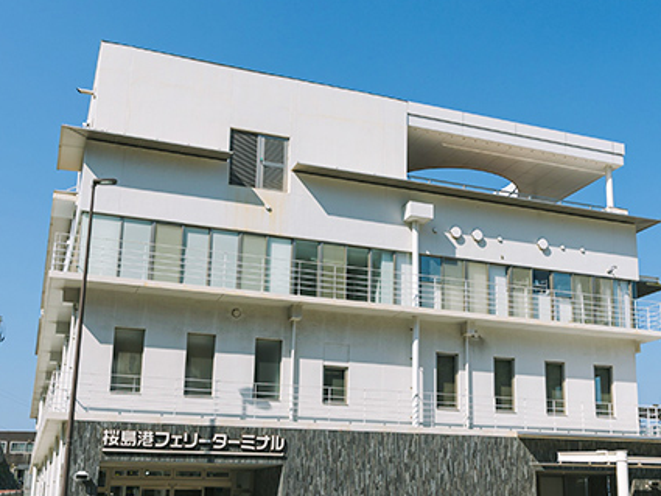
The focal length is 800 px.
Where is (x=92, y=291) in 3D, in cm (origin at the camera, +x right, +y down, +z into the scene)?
(-721, 136, 2512)

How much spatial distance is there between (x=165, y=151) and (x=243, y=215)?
3.15m

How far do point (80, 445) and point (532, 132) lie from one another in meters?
19.7

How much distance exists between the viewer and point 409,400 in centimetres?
2726

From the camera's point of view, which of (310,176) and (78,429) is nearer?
(78,429)

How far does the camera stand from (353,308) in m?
26.8

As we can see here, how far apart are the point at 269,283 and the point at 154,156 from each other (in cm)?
548

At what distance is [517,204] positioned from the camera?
30.2 m

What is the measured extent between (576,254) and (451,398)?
7793 mm

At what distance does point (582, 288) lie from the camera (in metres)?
30.3

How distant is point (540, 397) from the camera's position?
28.7 m

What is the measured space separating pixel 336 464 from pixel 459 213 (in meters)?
10.5

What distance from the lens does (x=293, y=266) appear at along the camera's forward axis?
27.1 m

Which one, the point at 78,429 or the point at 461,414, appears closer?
the point at 78,429

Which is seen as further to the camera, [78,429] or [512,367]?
[512,367]

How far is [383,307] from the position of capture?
26835 millimetres

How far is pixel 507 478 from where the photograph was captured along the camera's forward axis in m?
26.6

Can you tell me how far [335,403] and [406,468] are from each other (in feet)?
10.6

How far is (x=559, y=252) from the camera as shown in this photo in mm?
30306

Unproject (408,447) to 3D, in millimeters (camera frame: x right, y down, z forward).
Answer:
(2548, 6546, 25717)

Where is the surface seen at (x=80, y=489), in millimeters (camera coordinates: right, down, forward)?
(-7041, 6826, 22892)
